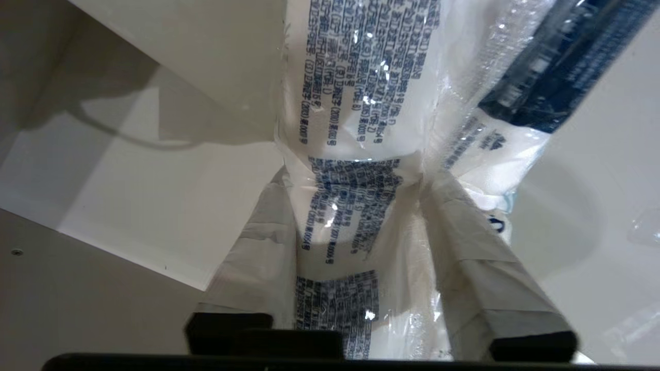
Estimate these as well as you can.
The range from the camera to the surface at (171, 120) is 312 millimetres.
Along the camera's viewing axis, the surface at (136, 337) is 295 millimetres out.
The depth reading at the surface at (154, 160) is 325 millimetres.
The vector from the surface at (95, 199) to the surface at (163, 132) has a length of 99 millimetres.
